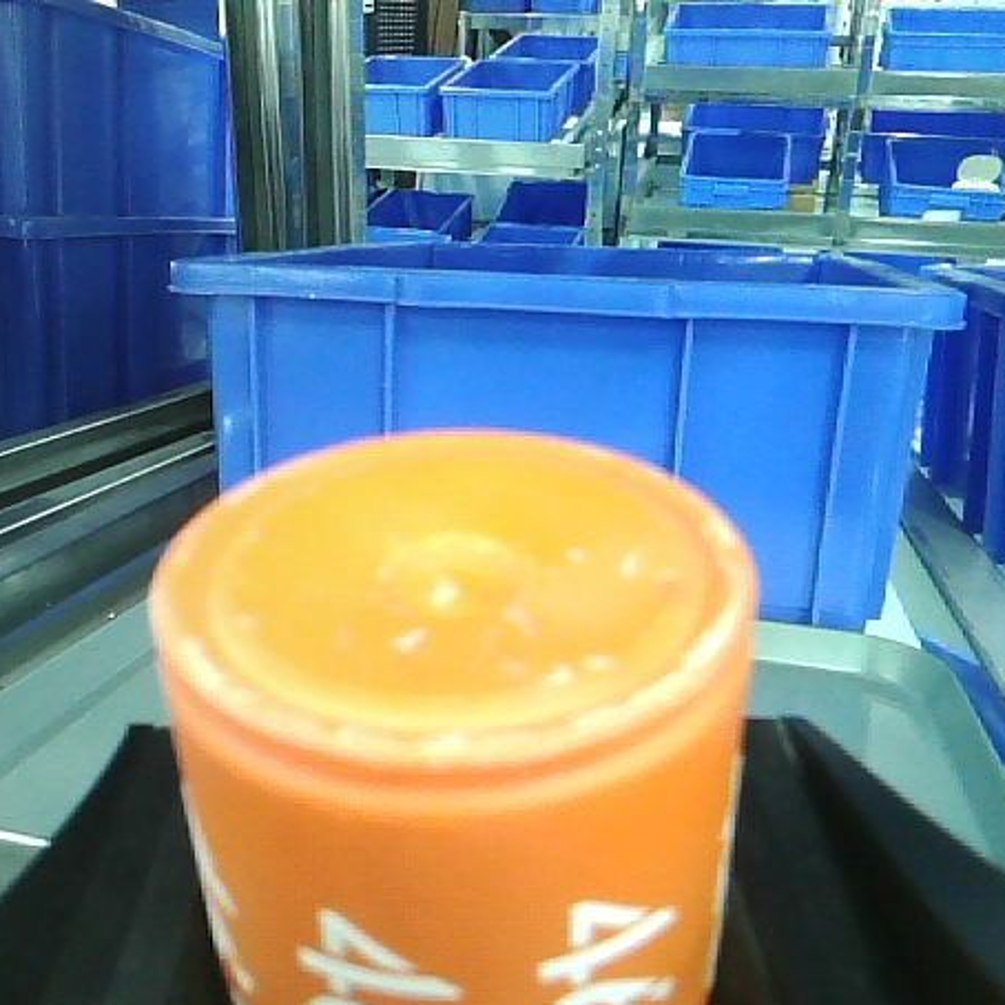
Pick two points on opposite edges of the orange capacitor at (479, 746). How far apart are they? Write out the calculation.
Real span ≈ 4.2 cm
Edge pixels: (175, 746), (740, 746)
Span in pixels = 740 - 175 = 565 px
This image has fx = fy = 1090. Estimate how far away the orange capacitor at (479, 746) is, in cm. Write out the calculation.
Distance = focal length × real span / span in pixels = 1090 × 4.2 / 565 = 8.1 cm
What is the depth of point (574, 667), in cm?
7.5
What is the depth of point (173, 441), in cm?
92.5
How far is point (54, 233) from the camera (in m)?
0.830
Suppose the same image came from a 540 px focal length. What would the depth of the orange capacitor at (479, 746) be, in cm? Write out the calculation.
Distance = focal length × real span / span in pixels = 540 × 4.2 / 565 = 4.0 cm
